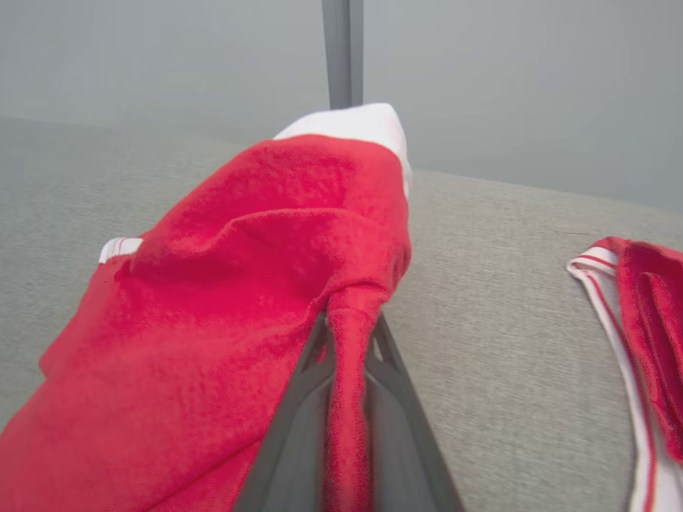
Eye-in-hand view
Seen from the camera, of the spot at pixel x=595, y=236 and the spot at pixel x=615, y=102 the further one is the spot at pixel x=615, y=102.
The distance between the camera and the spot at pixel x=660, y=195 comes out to 48.8 cm.
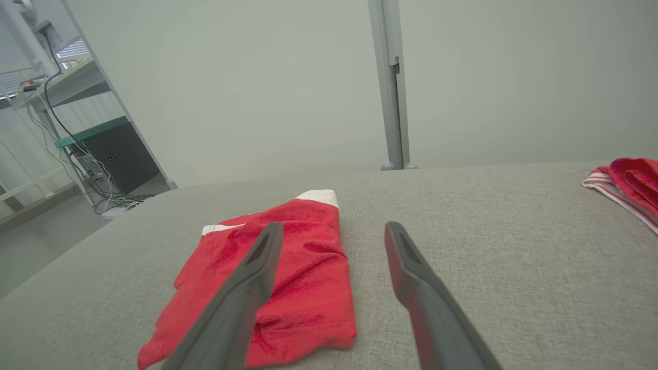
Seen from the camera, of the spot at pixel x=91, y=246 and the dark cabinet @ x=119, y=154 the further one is the dark cabinet @ x=119, y=154.
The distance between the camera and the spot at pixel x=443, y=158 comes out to 66.3 cm.
